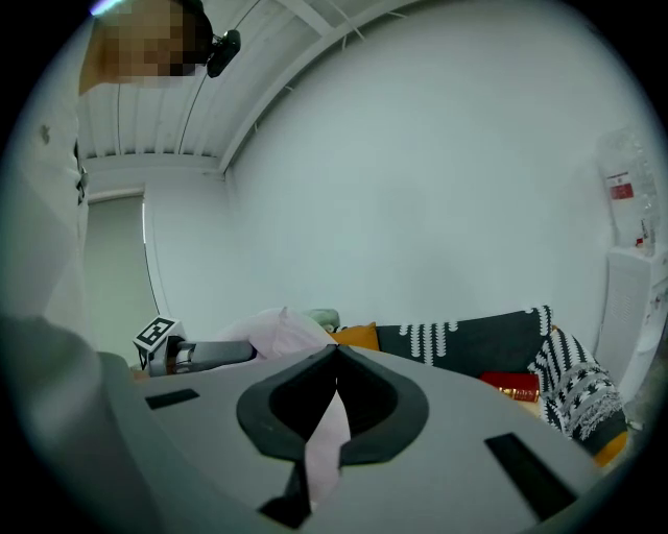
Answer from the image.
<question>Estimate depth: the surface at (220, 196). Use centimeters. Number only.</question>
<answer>166.0</answer>
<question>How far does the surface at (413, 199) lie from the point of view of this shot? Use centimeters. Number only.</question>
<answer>71.1</answer>
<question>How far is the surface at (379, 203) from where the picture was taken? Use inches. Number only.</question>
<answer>32.1</answer>
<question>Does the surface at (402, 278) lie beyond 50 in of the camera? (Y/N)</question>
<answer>N</answer>
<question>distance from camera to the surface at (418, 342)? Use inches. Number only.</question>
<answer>29.1</answer>
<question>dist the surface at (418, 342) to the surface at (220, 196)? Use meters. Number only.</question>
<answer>2.485</answer>
